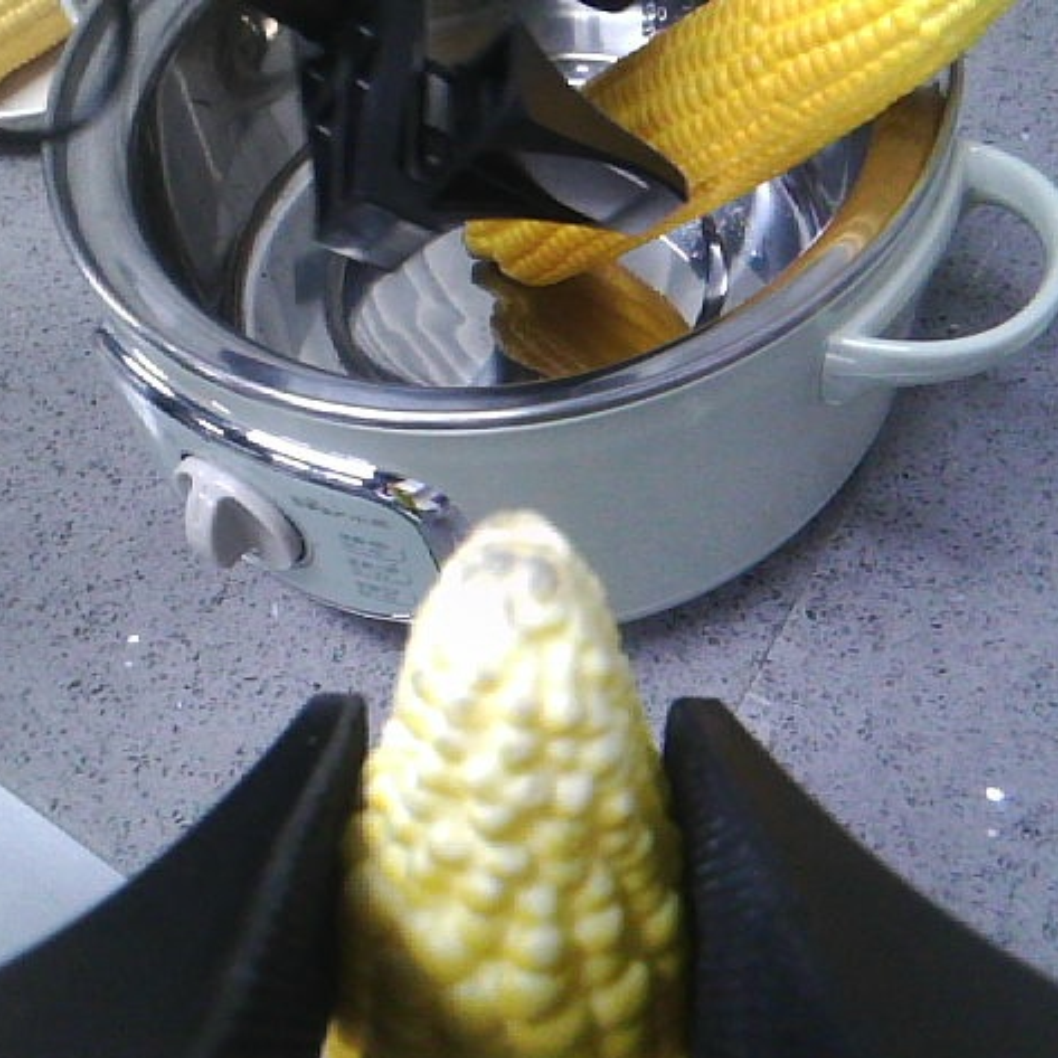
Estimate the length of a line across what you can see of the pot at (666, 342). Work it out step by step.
Real span ≈ 20.5 cm
Edge pixels: (96, 291), (980, 370)
Span in pixels = sqrt((980 - 96)^2 + (370 - 291)^2) = 888 px
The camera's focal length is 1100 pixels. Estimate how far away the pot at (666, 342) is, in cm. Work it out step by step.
Distance = focal length * real span / span in pixels = 1100 * 20.5 / 888 = 25.4 cm
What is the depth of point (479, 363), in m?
0.368
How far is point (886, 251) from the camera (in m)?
0.252
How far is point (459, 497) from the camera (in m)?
0.257
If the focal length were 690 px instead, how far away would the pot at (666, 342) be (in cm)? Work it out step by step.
Distance = focal length * real span / span in pixels = 690 * 20.5 / 888 = 15.9 cm
